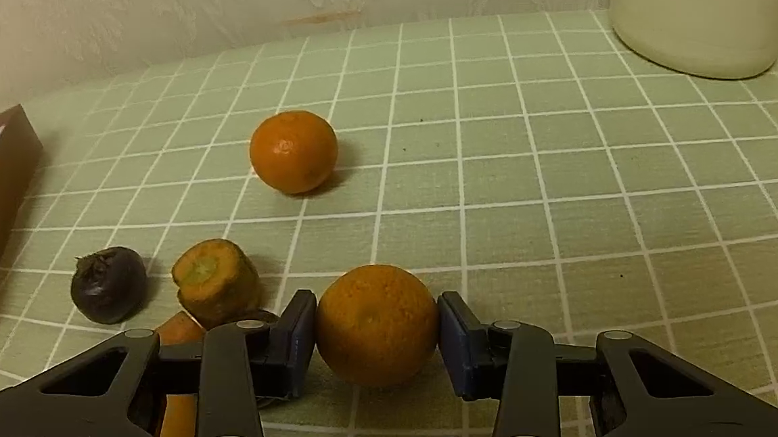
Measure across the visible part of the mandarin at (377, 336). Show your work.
Physical size ≈ 3.3 cm
Edges: (377, 264), (377, 388)
Size in pixels = 388 - 264 = 124 px
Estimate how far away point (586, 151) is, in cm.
23.7
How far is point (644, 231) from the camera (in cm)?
19.3
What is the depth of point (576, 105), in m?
0.269
